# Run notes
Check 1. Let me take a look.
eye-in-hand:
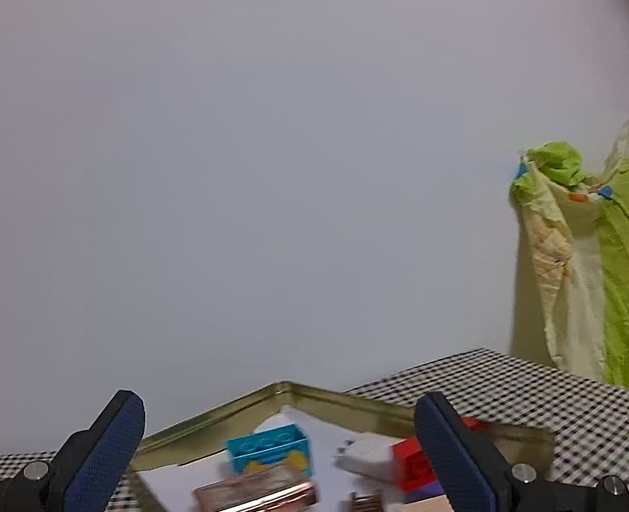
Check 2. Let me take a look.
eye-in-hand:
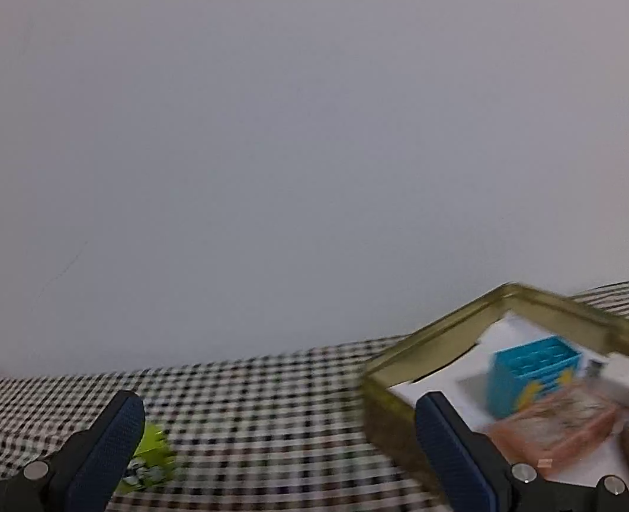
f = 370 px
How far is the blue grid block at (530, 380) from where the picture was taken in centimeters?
18.5
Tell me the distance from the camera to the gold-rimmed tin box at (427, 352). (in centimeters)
25.3
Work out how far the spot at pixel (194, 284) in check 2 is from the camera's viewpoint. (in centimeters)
32.7
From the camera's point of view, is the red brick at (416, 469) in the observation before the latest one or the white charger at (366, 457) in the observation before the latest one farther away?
white charger
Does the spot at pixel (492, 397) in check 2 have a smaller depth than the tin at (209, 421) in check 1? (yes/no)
yes
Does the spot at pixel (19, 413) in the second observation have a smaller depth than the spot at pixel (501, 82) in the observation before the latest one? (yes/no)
yes
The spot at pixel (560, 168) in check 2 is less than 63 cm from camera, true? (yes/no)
yes
